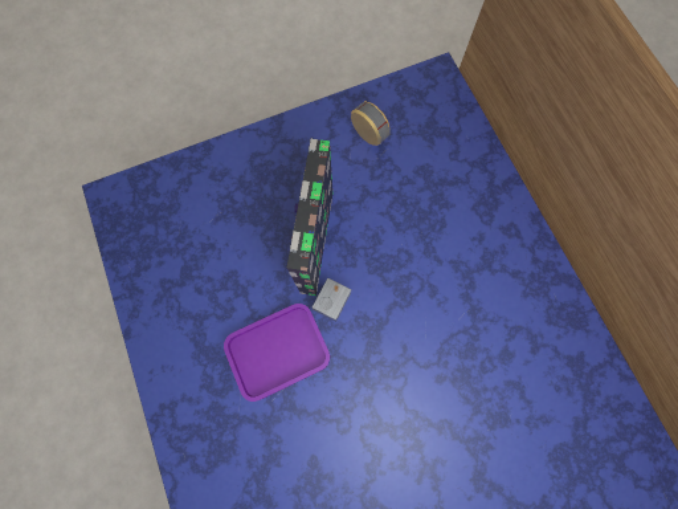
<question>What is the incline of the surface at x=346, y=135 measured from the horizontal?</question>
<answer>0 deg.</answer>
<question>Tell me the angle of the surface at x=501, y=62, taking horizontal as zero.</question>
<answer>90 deg.</answer>
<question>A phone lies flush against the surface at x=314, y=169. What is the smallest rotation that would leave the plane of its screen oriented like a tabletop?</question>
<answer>0 deg.</answer>
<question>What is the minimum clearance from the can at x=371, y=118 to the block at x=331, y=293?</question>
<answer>29.1 centimeters.</answer>
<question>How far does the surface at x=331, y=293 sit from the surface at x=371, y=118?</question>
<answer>34.3 centimeters.</answer>
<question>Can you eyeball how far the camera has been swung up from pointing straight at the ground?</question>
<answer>16 deg.</answer>
